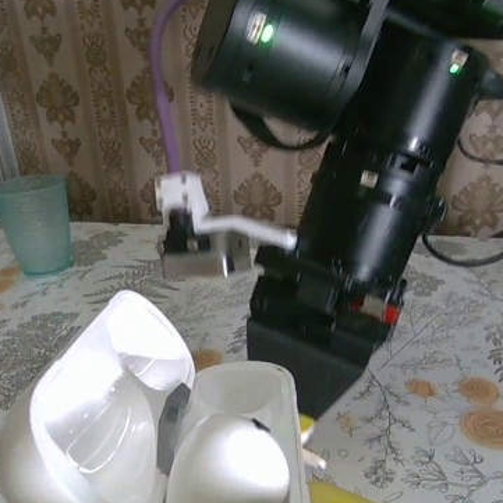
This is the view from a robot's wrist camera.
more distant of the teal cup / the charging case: The teal cup
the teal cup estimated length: 5 in
